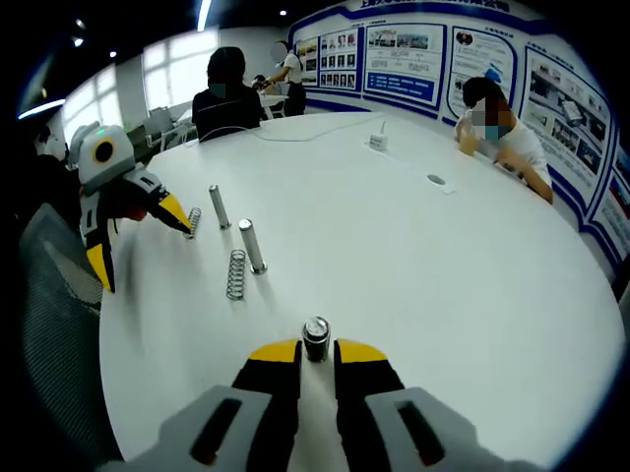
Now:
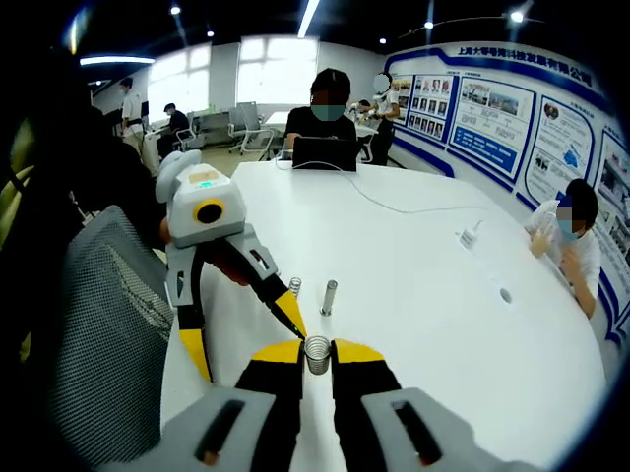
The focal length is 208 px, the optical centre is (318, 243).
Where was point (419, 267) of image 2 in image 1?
[324, 172]
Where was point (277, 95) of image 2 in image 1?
[185, 94]
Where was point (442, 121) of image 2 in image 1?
[353, 71]
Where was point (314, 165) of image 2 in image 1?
[218, 132]
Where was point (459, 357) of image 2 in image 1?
[391, 234]
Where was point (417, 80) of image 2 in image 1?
[322, 40]
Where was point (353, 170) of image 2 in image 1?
[257, 126]
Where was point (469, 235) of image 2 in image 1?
[376, 138]
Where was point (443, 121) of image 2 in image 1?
[354, 71]
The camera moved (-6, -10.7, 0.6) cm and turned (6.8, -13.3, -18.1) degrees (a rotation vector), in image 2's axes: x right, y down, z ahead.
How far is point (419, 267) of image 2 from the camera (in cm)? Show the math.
In image 1: (324, 172)
Lens distortion: too large to triangulate
Depth ≈ 34.6 cm
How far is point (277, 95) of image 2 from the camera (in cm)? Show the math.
In image 1: (185, 94)
Lens distortion: too large to triangulate
Depth ≈ 354.6 cm
